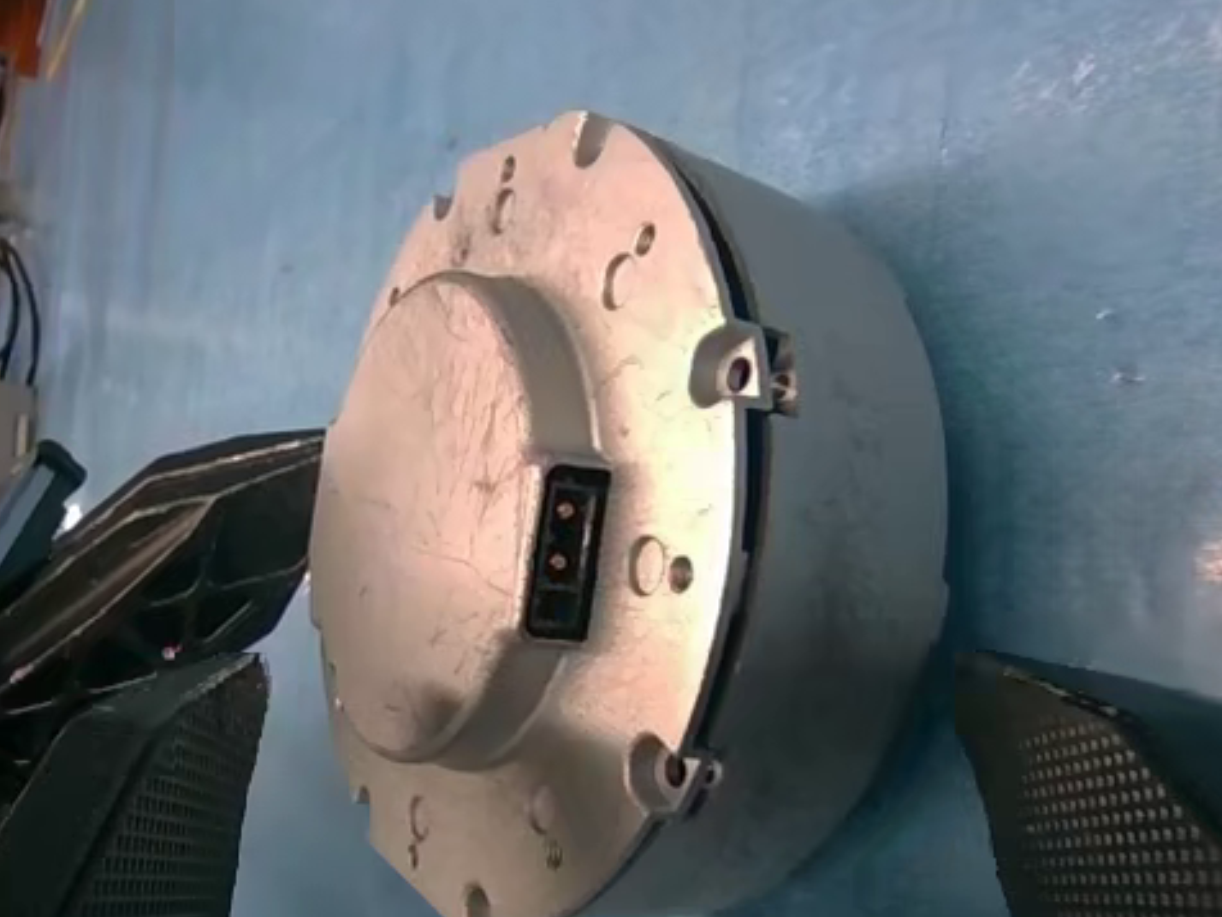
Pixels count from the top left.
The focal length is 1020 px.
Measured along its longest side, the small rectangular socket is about 16 mm.
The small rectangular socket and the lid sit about 12 mm from each other.
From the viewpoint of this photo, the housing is 91 mm away.
